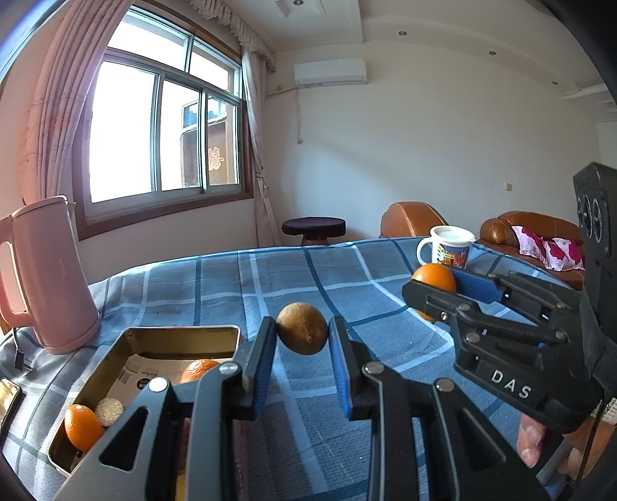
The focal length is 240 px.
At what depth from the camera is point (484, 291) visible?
5.04 inches

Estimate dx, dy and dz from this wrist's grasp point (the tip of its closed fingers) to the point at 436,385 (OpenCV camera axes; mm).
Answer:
(46, 7, -68)

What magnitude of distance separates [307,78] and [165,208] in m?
2.021

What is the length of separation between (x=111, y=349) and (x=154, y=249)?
1.224 m

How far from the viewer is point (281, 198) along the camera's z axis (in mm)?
2611

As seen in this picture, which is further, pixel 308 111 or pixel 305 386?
pixel 308 111

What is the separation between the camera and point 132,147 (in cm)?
99.4

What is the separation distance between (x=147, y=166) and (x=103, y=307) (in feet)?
4.037

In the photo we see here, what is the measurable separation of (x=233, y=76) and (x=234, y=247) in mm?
1876

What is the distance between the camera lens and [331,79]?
194.5cm

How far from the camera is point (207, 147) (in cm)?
162.9

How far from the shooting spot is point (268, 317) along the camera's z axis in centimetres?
11.7

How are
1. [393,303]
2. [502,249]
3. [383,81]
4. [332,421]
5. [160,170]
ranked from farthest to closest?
1. [383,81]
2. [502,249]
3. [160,170]
4. [393,303]
5. [332,421]

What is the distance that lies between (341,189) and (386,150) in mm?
663

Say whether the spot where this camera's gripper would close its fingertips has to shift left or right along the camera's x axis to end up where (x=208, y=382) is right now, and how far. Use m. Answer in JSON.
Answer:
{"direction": "left", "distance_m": 0.031}

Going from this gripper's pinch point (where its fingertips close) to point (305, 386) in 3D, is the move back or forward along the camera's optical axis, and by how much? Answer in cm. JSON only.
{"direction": "forward", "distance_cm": 7.4}

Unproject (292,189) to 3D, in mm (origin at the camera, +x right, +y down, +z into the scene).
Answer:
(-101, -830, 2555)

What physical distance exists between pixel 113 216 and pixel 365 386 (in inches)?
51.60

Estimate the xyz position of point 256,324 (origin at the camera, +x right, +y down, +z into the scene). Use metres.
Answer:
(-0.061, 0.081, 0.306)

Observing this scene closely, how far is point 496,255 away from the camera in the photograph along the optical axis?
38.8cm

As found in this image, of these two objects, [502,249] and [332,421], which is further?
[502,249]

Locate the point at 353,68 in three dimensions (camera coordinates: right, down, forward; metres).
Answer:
(0.550, -2.060, 1.794)

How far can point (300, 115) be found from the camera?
224.6cm

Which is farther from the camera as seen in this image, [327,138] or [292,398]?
[327,138]

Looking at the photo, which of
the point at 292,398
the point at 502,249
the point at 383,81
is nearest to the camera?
the point at 292,398

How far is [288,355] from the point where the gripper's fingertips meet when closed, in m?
0.136

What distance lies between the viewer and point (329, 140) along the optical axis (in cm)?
227.8
